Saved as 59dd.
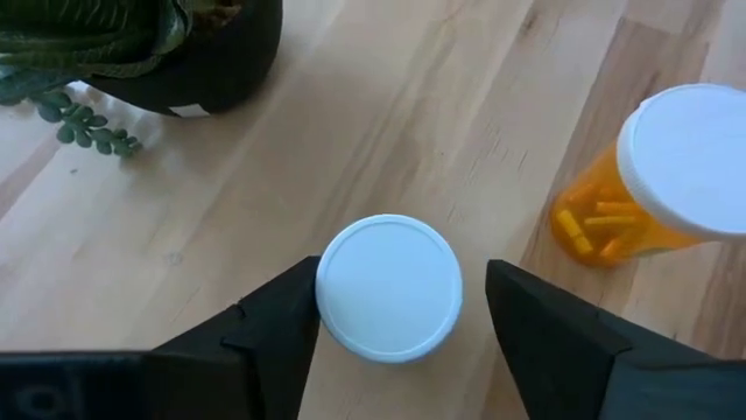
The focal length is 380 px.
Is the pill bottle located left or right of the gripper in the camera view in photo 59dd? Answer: right
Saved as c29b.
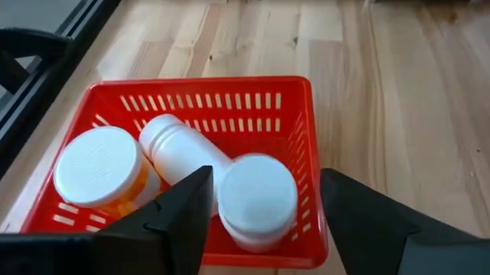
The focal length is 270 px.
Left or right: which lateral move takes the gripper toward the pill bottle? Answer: left
